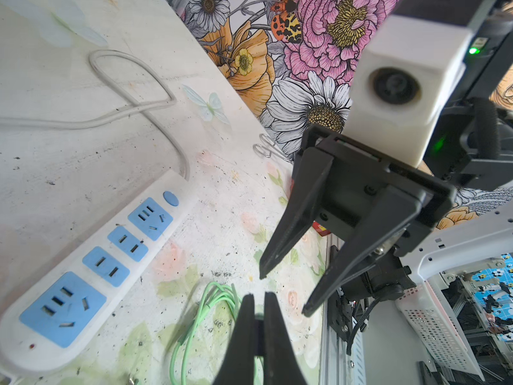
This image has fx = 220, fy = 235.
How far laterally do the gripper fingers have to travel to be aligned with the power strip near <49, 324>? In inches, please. It comes to 5.6 inches to the left.
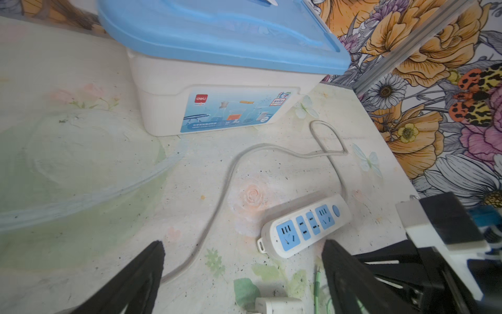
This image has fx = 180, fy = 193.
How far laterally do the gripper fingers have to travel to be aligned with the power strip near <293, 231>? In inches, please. It comes to 2.9 inches to the right.
